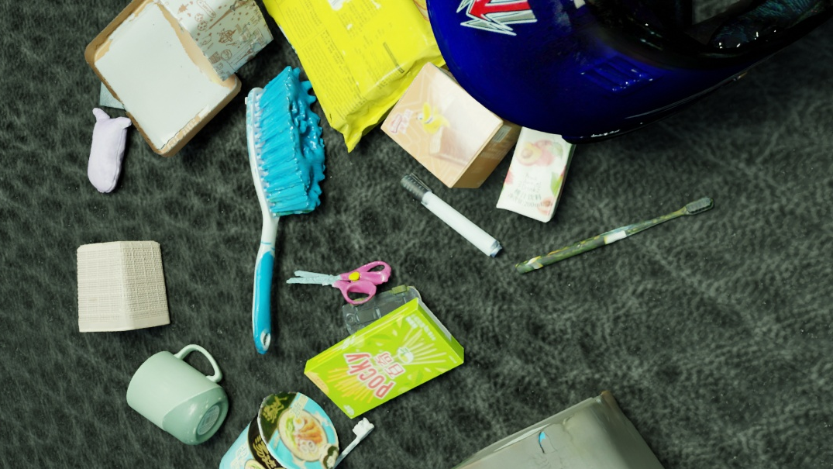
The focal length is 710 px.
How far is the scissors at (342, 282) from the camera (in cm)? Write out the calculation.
Opposite edges: (286, 282), (391, 269)
True span across the view ≈ 11.9 cm
Apparent span = √((391 - 286)² + (282 - 269)²) = 106 px
Distance = focal length × true span / apparent span = 710 × 11.9 / 106 = 79.7 cm
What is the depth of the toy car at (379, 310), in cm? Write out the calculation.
Opposite edges: (343, 322), (413, 286)
True span across the view ≈ 8.6 cm
Apparent span = √((413 - 343)² + (322 - 286)²) = 79 px
Distance = focal length × true span / apparent span = 710 × 8.6 / 79 = 77.3 cm
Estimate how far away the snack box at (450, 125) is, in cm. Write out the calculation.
Opposite edges: (404, 93), (498, 164)
True span across the view ≈ 11.6 cm
Apparent span = √((498 - 404)² + (164 - 93)²) = 118 px
Distance = focal length × true span / apparent span = 710 × 11.6 / 118 = 69.8 cm
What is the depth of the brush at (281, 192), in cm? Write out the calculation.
Opposite edges: (257, 87), (265, 353)
True span across the view ≈ 30.4 cm
Apparent span = √((265 - 257)² + (353 - 87)²) = 266 px
Distance = focal length × true span / apparent span = 710 × 30.4 / 266 = 81.1 cm
